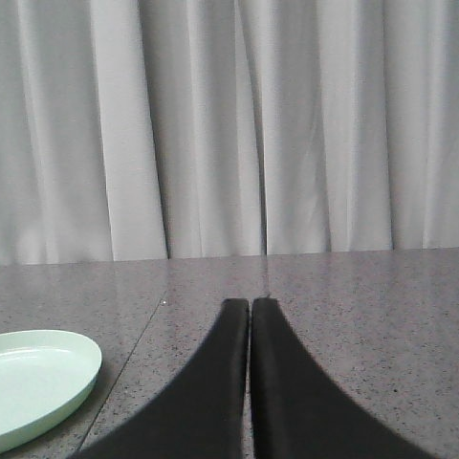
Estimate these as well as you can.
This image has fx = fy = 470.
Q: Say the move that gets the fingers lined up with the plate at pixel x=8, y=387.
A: left by 21.4 centimetres, down by 22.9 centimetres
